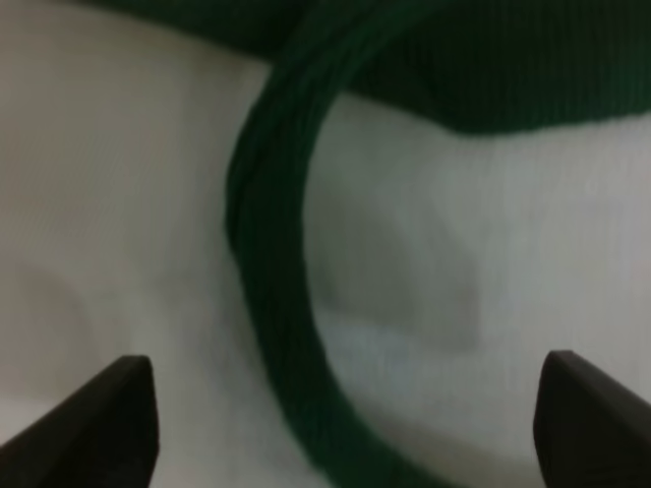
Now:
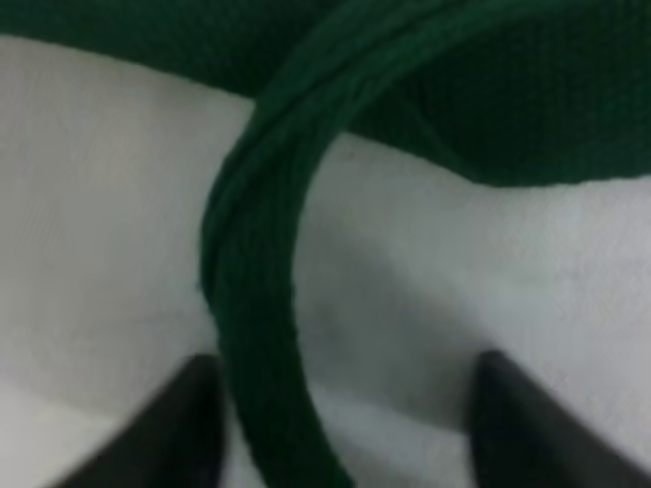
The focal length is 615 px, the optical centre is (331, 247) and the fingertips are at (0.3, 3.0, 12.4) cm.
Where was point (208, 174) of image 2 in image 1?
[238, 126]
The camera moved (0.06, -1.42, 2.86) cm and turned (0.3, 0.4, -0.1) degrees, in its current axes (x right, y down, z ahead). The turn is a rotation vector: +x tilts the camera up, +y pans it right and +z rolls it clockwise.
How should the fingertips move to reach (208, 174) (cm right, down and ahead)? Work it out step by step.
Match in image 1: (238, 126)
Lens distortion: small
Without the rotation = (238, 126) rotated by (-0.3, -0.4, 0.1) degrees = (234, 129)
Shift in y = 129 − 174 = -45 px
Pixels from centre = 129 − 247 = -118 px
Depth = (focal length × move down − pixels from centre × move ahead) / shift = (615 × (-1.42) − (-118) × 2.86) / (-45) = (-873.3 − (-337.48)) / (-45) = -535.82 / (-45) = 11.9 cm
Right of the camera = (x − centre x) × depth / focal length = (208 − 331) × 11.9 / 615 = -2.4 cm
Down from the camera = (y − centre y) × depth / focal length = (174 − 247) × 11.9 / 615 = -1.4 cm
Offset = (right, down, depth) − fingertips = (-2.4, -1.4, 11.9) − (0.3, 3.0, 12.4) = (-2.7, -4.4, -0.5) cm
Between the fingers? no
